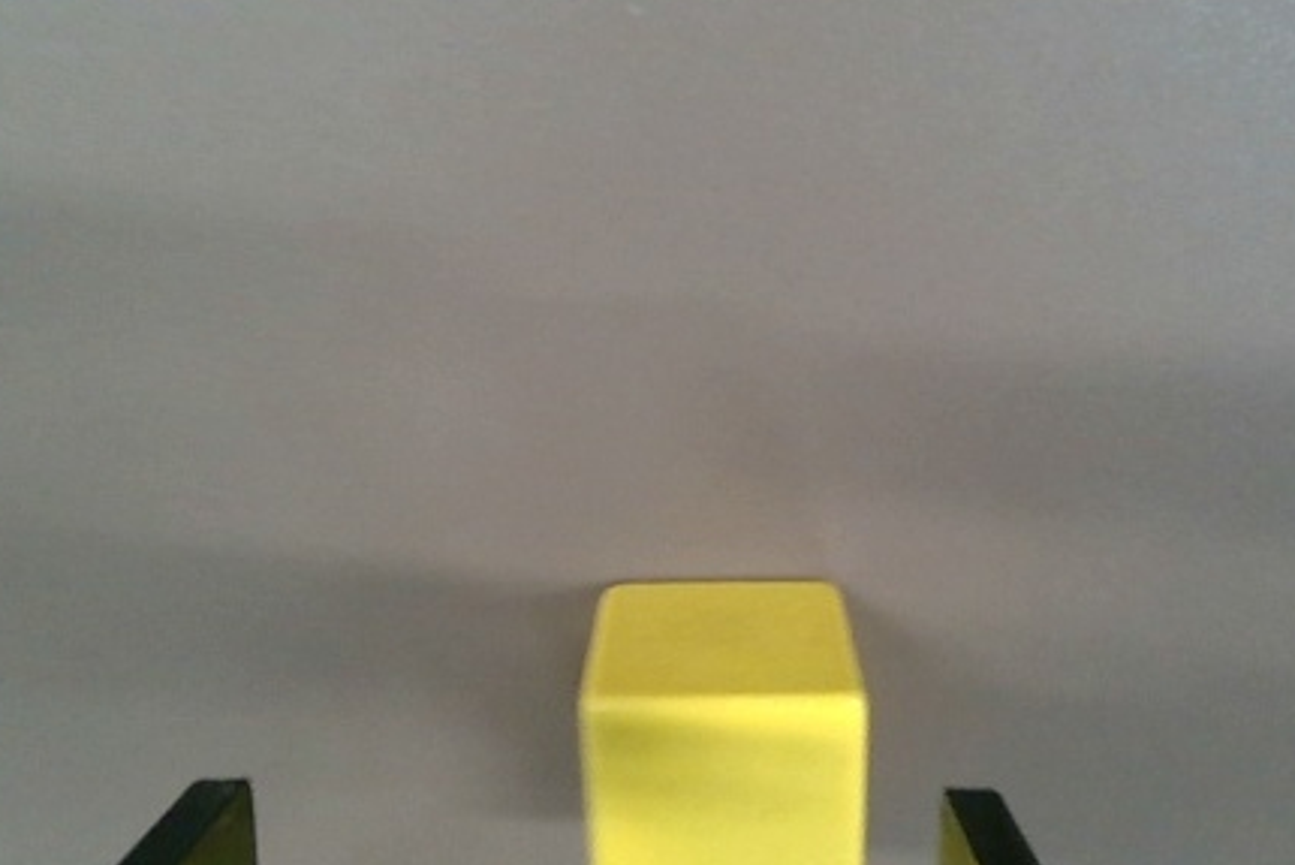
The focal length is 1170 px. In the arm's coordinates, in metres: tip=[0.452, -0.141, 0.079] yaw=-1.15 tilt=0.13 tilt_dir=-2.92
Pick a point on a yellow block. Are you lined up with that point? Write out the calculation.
Yellow block: at (721, 706)
Where the gripper would land: (640, 573)
Offset right in the picture: about 0.017 m
Offset up in the picture: about -0.009 m
Picture right, in the arm's axes = (cos(yaw), sin(yaw)) = (cos(-1.15), sin(-1.15)) = (0.408, -0.913)
Picture up, in the arm's axes = (-sin(yaw), cos(yaw)) = (0.913, 0.408)
Move = offset right * picture right + offset up * picture up = 0.017 * (0.408, -0.913) + (-0.009) * (0.913, 0.408) = (-0.001, -0.019) m
Goal = tip + move = (0.452, -0.141) + (-0.001, -0.019) = (0.451, -0.160) m
Distance to move = sqrt((-0.001)^2 + (-0.019)^2) = 0.019 m
Lined up (within 0.02 m)? 0.019 < 0.02, so yes
